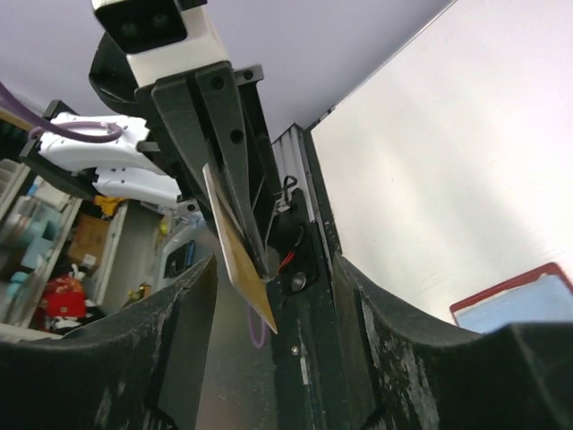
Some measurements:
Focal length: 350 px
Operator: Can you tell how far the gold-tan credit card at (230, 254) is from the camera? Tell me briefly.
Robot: The depth is 14.9 centimetres.
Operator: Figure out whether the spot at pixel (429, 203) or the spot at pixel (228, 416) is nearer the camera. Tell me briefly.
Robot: The spot at pixel (429, 203).
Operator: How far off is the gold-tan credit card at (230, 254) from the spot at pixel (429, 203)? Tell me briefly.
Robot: About 35.0 centimetres, straight-line.
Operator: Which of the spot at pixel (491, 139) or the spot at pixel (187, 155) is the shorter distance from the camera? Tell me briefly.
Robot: The spot at pixel (187, 155) is nearer.
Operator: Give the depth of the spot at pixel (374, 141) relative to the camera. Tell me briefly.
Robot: 55.7 centimetres, roughly.
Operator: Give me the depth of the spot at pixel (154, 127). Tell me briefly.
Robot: It's about 22.0 centimetres away.
